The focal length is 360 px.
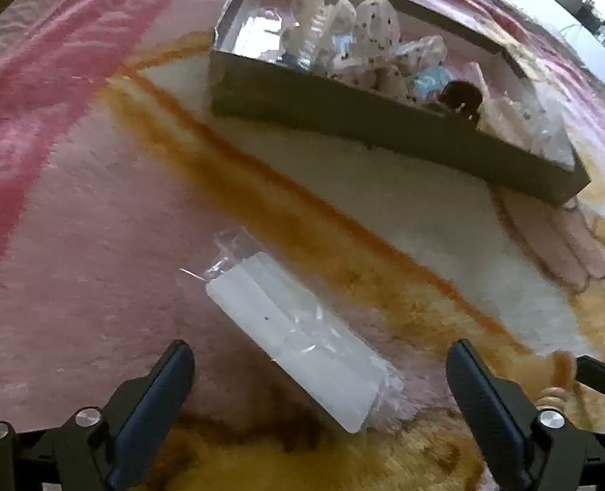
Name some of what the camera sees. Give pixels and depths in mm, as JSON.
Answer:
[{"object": "white card", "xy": [302, 341], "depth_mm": 112}, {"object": "dark shallow box", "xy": [376, 116], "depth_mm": 189}, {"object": "pink plush blanket", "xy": [58, 232], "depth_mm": 129}]

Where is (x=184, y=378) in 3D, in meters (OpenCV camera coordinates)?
(-0.038, 0.042, 0.103)

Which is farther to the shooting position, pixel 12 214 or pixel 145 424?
pixel 12 214

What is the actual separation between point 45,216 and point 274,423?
132mm

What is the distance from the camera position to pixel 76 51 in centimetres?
19.4

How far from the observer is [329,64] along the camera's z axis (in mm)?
202

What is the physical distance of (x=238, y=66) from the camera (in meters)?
0.16

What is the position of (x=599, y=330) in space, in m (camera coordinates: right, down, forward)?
(0.222, 0.063, 0.192)

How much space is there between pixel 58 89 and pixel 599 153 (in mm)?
625

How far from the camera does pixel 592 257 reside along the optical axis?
0.24 meters

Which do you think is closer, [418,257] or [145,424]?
[145,424]

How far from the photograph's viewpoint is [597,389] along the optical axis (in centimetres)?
14.1

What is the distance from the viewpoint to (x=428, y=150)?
21.0 cm

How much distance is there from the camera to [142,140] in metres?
0.17

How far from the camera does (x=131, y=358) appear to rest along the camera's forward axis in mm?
114

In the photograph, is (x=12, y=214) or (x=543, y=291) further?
(x=543, y=291)

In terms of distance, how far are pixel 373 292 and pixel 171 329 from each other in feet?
0.29

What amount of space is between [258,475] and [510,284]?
0.17 m
